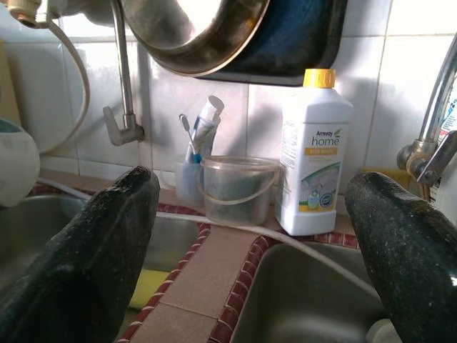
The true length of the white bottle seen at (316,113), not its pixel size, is twenty-two centimetres.
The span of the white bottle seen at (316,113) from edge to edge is eight centimetres.
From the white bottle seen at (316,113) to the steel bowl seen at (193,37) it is nineteen centimetres.
